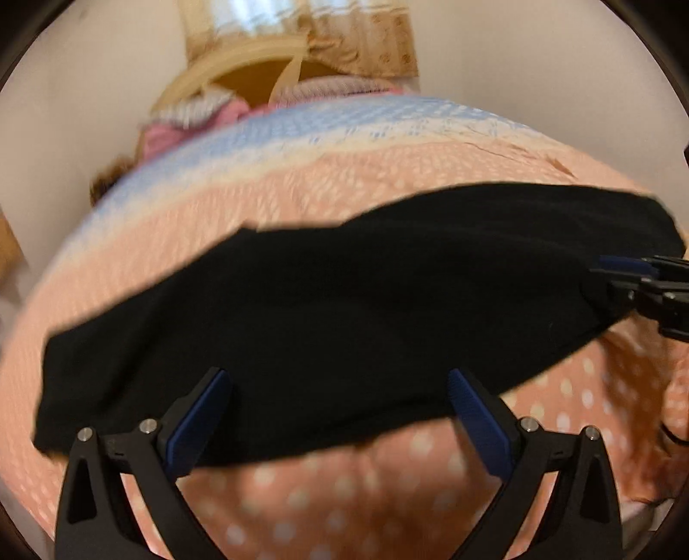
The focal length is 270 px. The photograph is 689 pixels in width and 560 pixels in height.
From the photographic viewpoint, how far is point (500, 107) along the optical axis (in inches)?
46.56

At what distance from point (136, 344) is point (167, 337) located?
0.96 inches

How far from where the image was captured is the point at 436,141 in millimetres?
378

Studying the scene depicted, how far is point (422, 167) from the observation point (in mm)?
279

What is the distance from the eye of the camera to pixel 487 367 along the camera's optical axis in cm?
12.8

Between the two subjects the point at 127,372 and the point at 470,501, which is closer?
the point at 470,501

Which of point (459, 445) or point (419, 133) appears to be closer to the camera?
point (459, 445)

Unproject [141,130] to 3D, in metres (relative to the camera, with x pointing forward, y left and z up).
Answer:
(1.151, 1.310, 1.099)

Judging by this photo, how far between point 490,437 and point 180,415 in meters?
0.103

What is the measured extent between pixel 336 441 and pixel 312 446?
0.42 inches

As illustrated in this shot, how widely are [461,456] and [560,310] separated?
0.408 feet

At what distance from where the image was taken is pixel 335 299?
16.1 centimetres

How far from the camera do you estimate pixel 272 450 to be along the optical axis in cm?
10.2

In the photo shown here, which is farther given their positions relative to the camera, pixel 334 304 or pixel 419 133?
pixel 419 133

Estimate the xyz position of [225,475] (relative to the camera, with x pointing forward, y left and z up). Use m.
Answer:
(0.099, 0.054, -0.089)

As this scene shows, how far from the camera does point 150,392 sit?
122 millimetres

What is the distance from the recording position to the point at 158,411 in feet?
0.374
